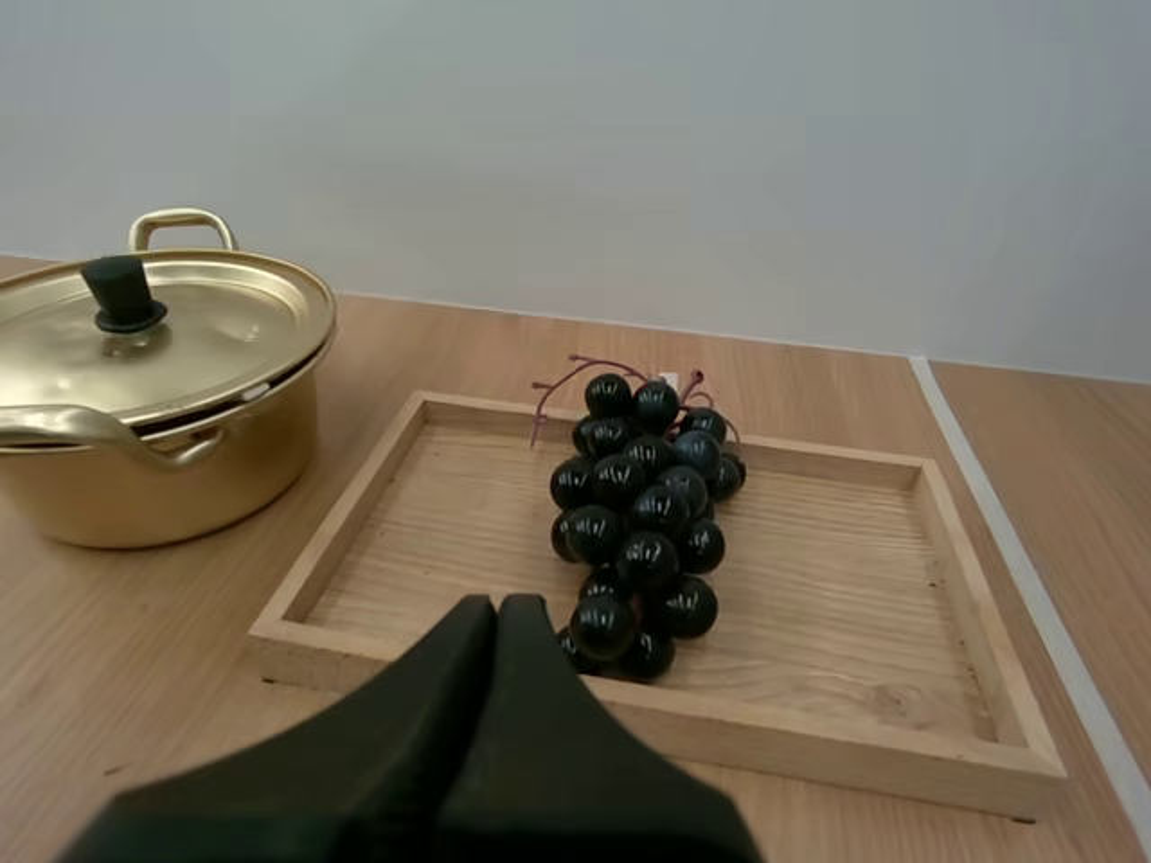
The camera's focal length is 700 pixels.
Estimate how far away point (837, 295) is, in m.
0.45
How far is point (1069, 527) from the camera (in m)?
0.33
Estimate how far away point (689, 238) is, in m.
0.44
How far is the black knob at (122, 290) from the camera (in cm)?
28.2
